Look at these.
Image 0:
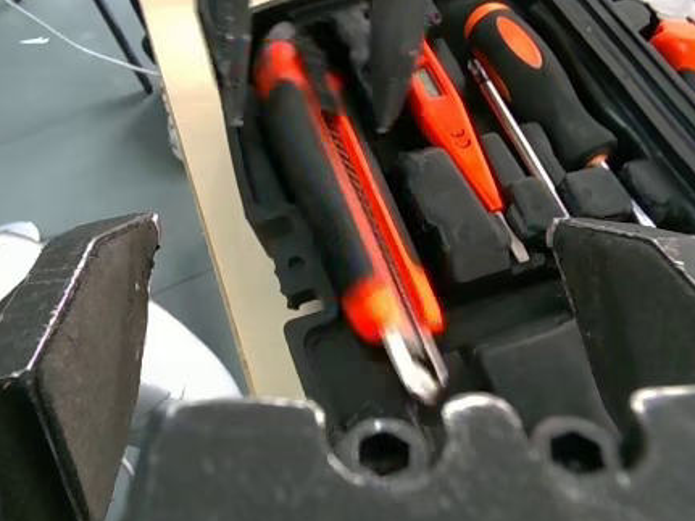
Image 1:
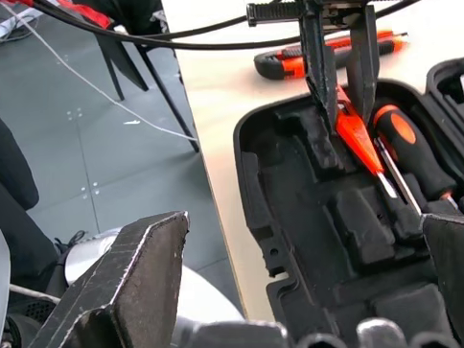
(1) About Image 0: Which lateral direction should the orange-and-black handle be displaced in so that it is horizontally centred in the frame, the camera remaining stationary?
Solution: left
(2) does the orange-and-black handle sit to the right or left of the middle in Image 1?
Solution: right
